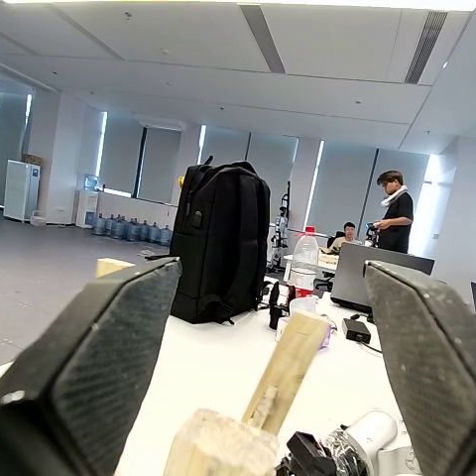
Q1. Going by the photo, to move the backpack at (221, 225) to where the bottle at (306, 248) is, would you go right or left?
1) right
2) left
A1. 1

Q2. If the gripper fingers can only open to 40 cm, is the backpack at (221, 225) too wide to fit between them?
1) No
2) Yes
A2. 1

